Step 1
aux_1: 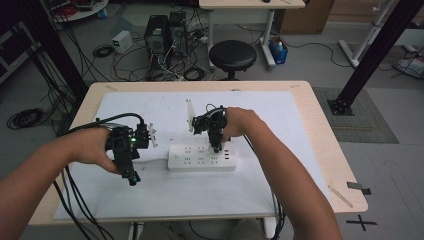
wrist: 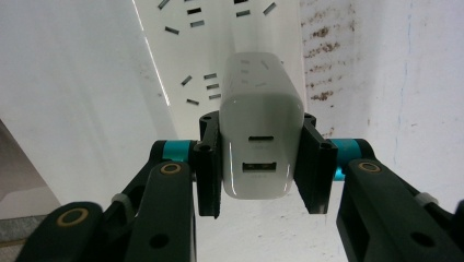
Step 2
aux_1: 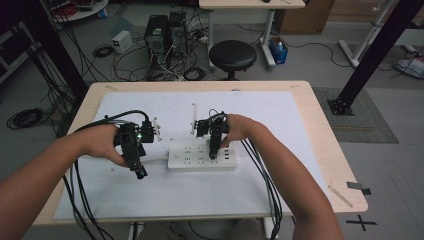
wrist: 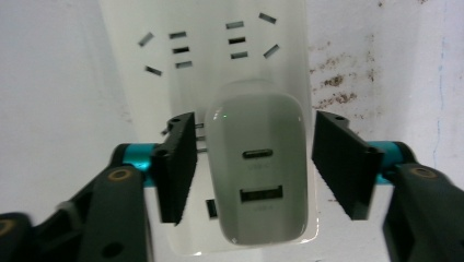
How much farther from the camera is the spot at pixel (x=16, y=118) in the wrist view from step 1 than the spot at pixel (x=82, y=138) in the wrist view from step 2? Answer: 1.1 inches
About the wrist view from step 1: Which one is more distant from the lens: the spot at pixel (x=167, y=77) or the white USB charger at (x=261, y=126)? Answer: the spot at pixel (x=167, y=77)
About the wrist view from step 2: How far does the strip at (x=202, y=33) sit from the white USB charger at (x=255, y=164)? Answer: 2.4 inches
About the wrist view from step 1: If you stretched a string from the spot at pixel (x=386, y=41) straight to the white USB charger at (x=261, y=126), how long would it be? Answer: 5.3 inches
